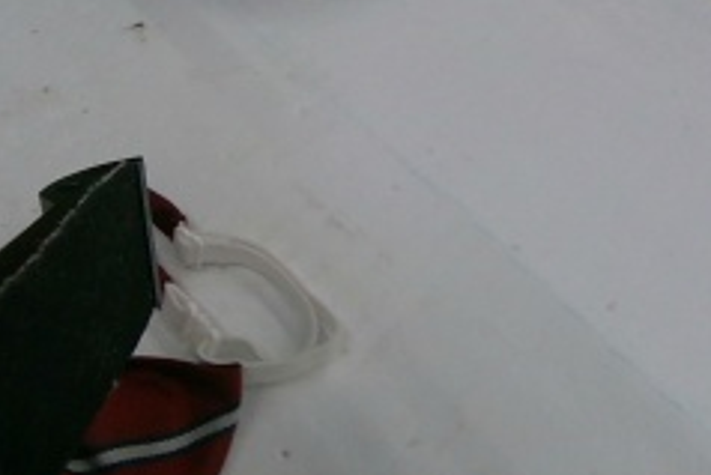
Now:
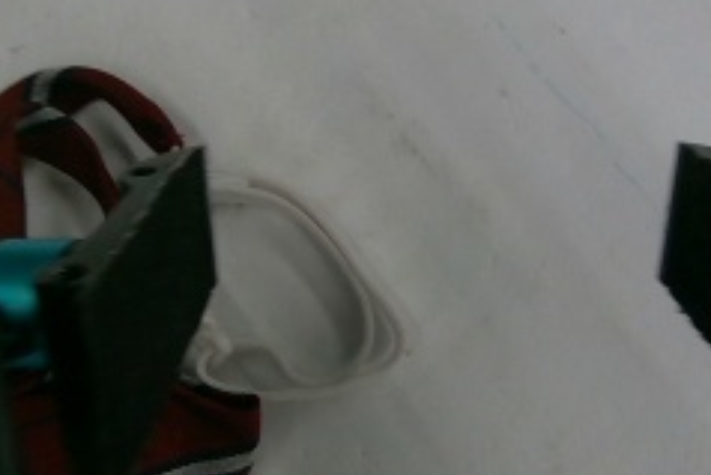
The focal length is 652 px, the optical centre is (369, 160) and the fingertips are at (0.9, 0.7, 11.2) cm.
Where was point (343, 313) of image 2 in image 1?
[296, 328]
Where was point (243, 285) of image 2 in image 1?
[226, 314]
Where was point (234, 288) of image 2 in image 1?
[220, 313]
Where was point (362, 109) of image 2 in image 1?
[303, 203]
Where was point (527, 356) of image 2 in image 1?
[430, 349]
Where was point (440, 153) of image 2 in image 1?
[357, 226]
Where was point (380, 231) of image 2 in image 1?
[321, 274]
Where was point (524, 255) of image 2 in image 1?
[420, 284]
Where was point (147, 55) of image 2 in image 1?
[161, 179]
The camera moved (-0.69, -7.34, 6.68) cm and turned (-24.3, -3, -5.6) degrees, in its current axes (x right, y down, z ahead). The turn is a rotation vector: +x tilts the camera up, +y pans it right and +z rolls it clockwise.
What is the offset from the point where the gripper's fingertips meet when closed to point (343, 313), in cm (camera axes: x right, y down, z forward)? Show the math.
Match in image 1: (296, 328)
Lens distortion: small
Without the rotation = (296, 328) rotated by (24.3, 3, 5.6) degrees = (330, 41)
Parallax in y = 41 − 313 = -272 px
Pixels from centre = 41 − 160 = -119 px
Depth = (focal length × move down − pixels from centre × move ahead) ÷ parallax = (652 × (-7.34) − (-119) × 6.68) ÷ (-272) = (-4785.68 − (-794.92)) ÷ (-272) = -3990.76 ÷ (-272) = 14.7 cm
Right of the camera = (x − centre x) × depth ÷ focal length = (343 − 369) × 14.7 ÷ 652 = -0.6 cm
Down from the camera = (y − centre y) × depth ÷ focal length = (313 − 160) × 14.7 ÷ 652 = 3.4 cm
From the fingertips = (right, down, depth) − fingertips = (-0.6, 3.4, 14.7) − (0.9, 0.7, 11.2) = (-1.5, 2.7, 3.5) cm
Would closing now pinch that exact spot? no
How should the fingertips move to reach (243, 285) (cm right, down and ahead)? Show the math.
Match in image 1: (226, 314)
Lens distortion: small
Without the rotation = (226, 314) rotated by (24.3, 3, 5.6) degrees = (262, 20)
Parallax in y = 20 − 285 = -265 px
Pixels from centre = 20 − 160 = -140 px
Depth = (focal length × move down − pixels from centre × move ahead) ÷ parallax = (652 × (-7.34) − (-140) × 6.68) ÷ (-265) = (-4785.68 − (-935.2)) ÷ (-265) = -3850.48 ÷ (-265) = 14.5 cm
Right of the camera = (x − centre x) × depth ÷ focal length = (243 − 369) × 14.5 ÷ 652 = -2.8 cm
Down from the camera = (y − centre y) × depth ÷ focal length = (285 − 160) × 14.5 ÷ 652 = 2.8 cm
From the fingertips = (right, down, depth) − fingertips = (-2.8, 2.8, 14.5) − (0.9, 0.7, 11.2) = (-3.7, 2.1, 3.3) cm
Would closing now pinch that exact spot? no
